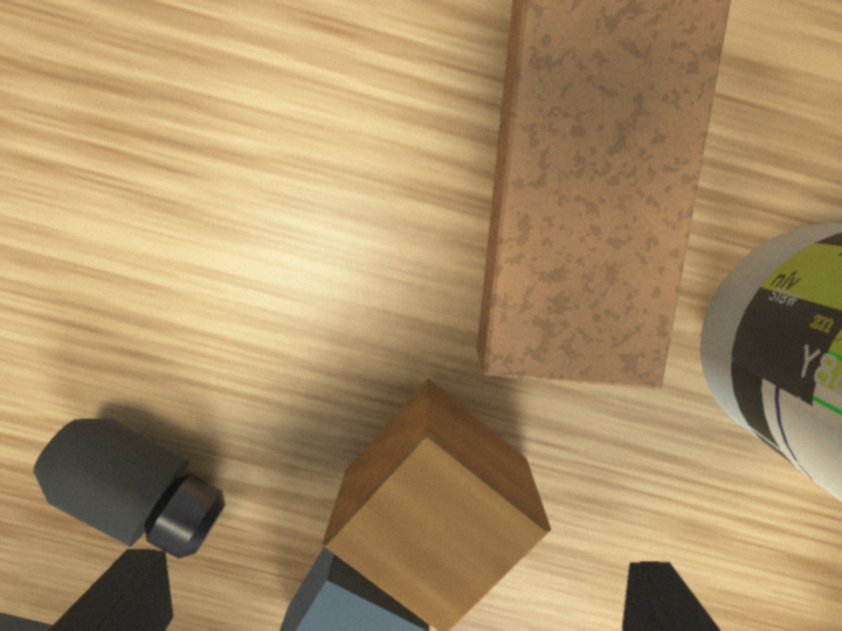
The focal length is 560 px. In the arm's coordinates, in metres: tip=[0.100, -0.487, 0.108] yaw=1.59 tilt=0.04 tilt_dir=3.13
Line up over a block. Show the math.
Block: pixel (436, 508)
Where the gripper would land: (401, 531)
Gap right in the image: about 0.007 m
Gap up in the image: about 0.005 m
Image right, in the arm's axes = (cos(yaw), sin(yaw)) = (cos(1.59), sin(1.59)) = (-0.019, 1.000)
Image up, in the arm's axes = (-sin(yaw), cos(yaw)) = (-1.000, -0.019)
Move = gap right * image right + gap up * image up = 0.007 * (-0.019, 1.000) + 0.005 * (-1.000, -0.019) = (-0.005, 0.007) m
Target = tip + move = (0.100, -0.487) + (-0.005, 0.007) = (0.095, -0.480) m
Distance to move = sqrt((-0.005)^2 + 0.007^2) = 0.009 m
Lined up before moving (within 0.02 m)? 0.009 < 0.02, so yes
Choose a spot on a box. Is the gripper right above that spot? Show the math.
Box: pixel (595, 186)
Where the gripper would land: (401, 531)
Gap right in the image: about 0.037 m
Gap up in the image: about 0.068 m
Image right, in the arm's axes = (cos(yaw), sin(yaw)) = (cos(1.59), sin(1.59)) = (-0.019, 1.000)
Image up, in the arm's axes = (-sin(yaw), cos(yaw)) = (-1.000, -0.019)
Move = gap right * image right + gap up * image up = 0.037 * (-0.019, 1.000) + 0.068 * (-1.000, -0.019) = (-0.069, 0.036) m
Target = tip + move = (0.100, -0.487) + (-0.069, 0.036) = (0.031, -0.451) m
Distance to move = sqrt((-0.069)^2 + 0.036^2) = 0.078 m
Lined up (within 0.02 m)? 0.078 >= 0.02, so no
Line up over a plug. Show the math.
Plug: pixel (128, 486)
Where the gripper would land: (401, 531)
Gap right in the image: about -0.063 m
Gap up in the image: about 0.001 m
Image right, in the arm's axes = (cos(yaw), sin(yaw)) = (cos(1.59), sin(1.59)) = (-0.019, 1.000)
Image up, in the arm's axes = (-sin(yaw), cos(yaw)) = (-1.000, -0.019)
Move = gap right * image right + gap up * image up = -0.063 * (-0.019, 1.000) + 0.001 * (-1.000, -0.019) = (0.000, -0.063) m
Target = tip + move = (0.100, -0.487) + (0.000, -0.063) = (0.100, -0.550) m
Distance to move = sqrt(0.000^2 + (-0.063)^2) = 0.063 m
Lined up before moving (within 0.02 m)? 0.063 >= 0.02, so no
